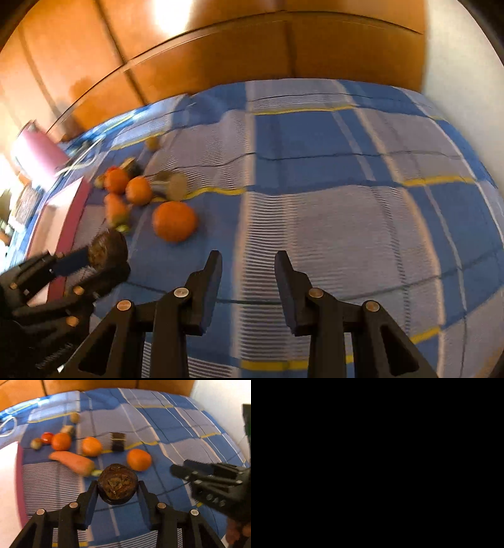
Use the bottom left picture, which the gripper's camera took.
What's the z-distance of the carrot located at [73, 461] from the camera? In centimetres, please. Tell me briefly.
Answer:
From the viewpoint of this photo, the carrot located at [73, 461] is 17.5cm away.
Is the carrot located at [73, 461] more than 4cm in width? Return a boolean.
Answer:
False
